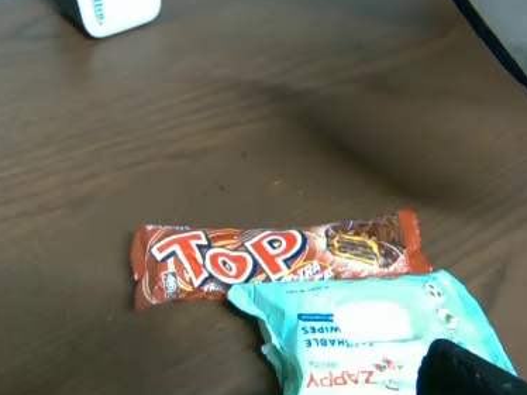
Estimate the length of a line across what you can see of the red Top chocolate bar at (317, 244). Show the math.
Physical span ≈ 17.1 cm
Endpoints: (132, 268), (419, 231)
Span in the image = √((419 − 132)² + (268 − 231)²) = 289 px
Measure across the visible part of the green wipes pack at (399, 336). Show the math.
Physical span ≈ 10.8 cm
Endpoints: (267, 356), (487, 323)
Span in the image = √((487 − 267)² + (356 − 323)²) = 222 px
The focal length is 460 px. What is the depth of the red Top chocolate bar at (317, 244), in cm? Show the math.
Depth = focal length × physical span ÷ span in the image = 460 × 17.1 ÷ 289 = 27.2 cm
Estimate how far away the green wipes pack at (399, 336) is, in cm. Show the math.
Depth = focal length × physical span ÷ span in the image = 460 × 10.8 ÷ 222 = 22.4 cm
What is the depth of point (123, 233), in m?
0.288
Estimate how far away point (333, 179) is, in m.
0.324
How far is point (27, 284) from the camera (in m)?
0.262
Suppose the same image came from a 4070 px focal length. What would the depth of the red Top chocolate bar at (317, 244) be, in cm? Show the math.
Depth = focal length × physical span ÷ span in the image = 4070 × 17.1 ÷ 289 = 240.8 cm
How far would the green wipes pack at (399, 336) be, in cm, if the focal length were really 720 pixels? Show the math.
Depth = focal length × physical span ÷ span in the image = 720 × 10.8 ÷ 222 = 35.0 cm
